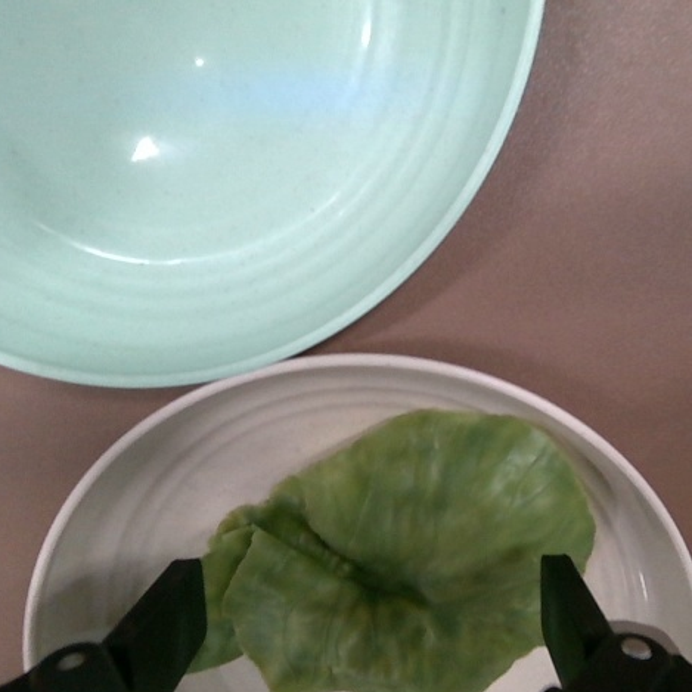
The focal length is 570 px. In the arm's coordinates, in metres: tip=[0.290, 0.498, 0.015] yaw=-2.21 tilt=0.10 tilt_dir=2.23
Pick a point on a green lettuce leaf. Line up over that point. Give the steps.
Green lettuce leaf: pixel (409, 546)
Where the gripper would land: (374, 564)
Gap right in the picture ≈ 0.011 m
Gap up in the picture ≈ 0.011 m
Picture right, in the arm's axes = (cos(yaw), sin(yaw)) = (cos(-2.21), sin(-2.21)) = (-0.597, -0.803)
Picture up, in the arm's axes = (-sin(yaw), cos(yaw)) = (0.803, -0.597)
Move = gap right × picture right + gap up × picture up = 0.011 × (-0.597, -0.803) + 0.011 × (0.803, -0.597) = (0.002, -0.015) m
New position = tip + move = (0.290, 0.498) + (0.002, -0.015) = (0.292, 0.483) m
Distance to move = √(0.002² + (-0.015)²) = 0.015 m
Lined up already (within 0.02 m)? 0.015 < 0.02, so yes
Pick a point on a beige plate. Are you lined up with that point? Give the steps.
Beige plate: pixel (160, 487)
Where the gripper would land: (374, 564)
Gap right in the picture ≈ -0.061 m
Gap up in the picture ≈ 0.022 m
Picture right, in the arm's axes = (cos(yaw), sin(yaw)) = (cos(-2.21), sin(-2.21)) = (-0.597, -0.803)
Picture up, in the arm's axes = (-sin(yaw), cos(yaw)) = (0.803, -0.597)
Move = gap right × picture right + gap up × picture up = -0.061 × (-0.597, -0.803) + 0.022 × (0.803, -0.597) = (0.054, 0.036) m
New position = tip + move = (0.290, 0.498) + (0.054, 0.036) = (0.344, 0.534) m
Distance to move = √(0.054² + 0.036²) = 0.065 m
Lined up (within 0.02 m)? 0.065 ≥ 0.02, so no
